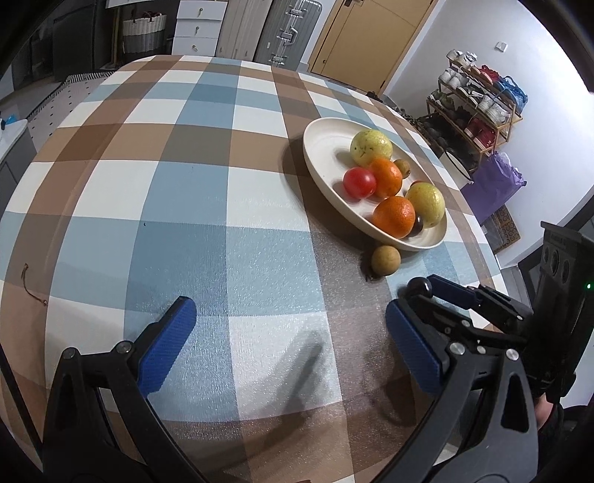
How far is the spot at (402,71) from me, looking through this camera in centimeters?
198.4
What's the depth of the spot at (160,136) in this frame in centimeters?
21.1
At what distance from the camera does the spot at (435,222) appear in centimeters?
23.1
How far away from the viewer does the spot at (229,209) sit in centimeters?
19.0
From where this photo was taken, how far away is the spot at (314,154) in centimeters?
26.4
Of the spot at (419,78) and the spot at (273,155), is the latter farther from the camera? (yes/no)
No.
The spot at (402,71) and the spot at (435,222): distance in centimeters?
285.6
